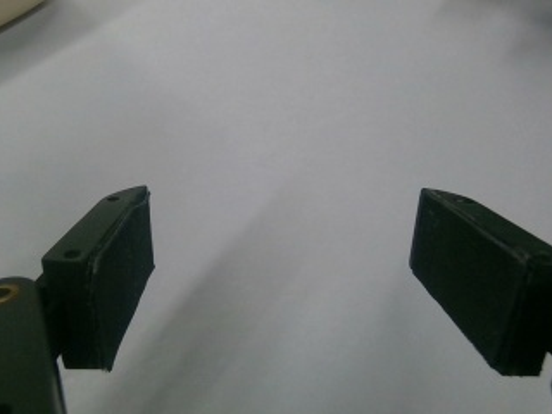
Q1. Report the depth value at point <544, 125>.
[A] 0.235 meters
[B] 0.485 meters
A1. A

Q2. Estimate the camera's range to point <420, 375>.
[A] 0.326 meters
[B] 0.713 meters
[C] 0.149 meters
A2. C

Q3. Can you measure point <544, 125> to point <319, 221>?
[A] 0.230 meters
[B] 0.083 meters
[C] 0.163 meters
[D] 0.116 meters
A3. C

